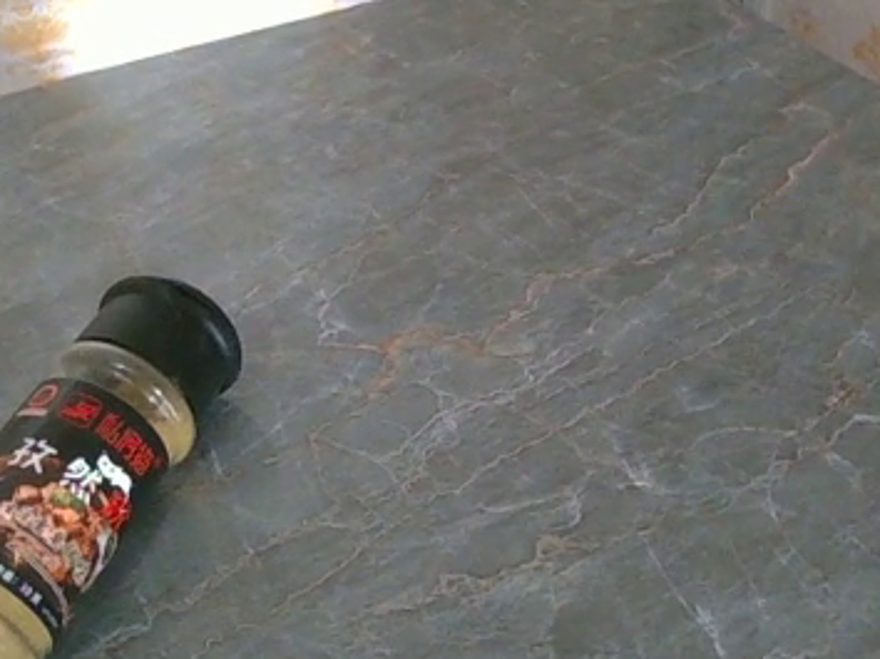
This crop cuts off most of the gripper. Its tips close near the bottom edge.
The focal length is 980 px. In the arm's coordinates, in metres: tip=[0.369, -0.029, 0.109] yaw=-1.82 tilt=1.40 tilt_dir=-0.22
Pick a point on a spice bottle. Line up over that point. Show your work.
Spice bottle: at (53, 498)
Where the gripper would land: below the image
Error right in the image ≈ -0.083 m
Error up in the image ≈ 0.084 m
Image right, in the arm's axes = (cos(yaw), sin(yaw)) = (cos(-1.82), sin(-1.82)) = (-0.247, -0.969)
Image up, in the arm's axes = (-sin(yaw), cos(yaw)) = (0.969, -0.247)
Move = error right × image right + error up × image up = -0.083 × (-0.247, -0.969) + 0.084 × (0.969, -0.247) = (0.102, 0.060) m
New position = tip + move = (0.369, -0.029) + (0.102, 0.060) = (0.471, 0.031) m
Distance to move = √(0.102² + 0.060²) = 0.118 m
Lined up already (within 0.02 m)? 0.118 ≥ 0.02, so no
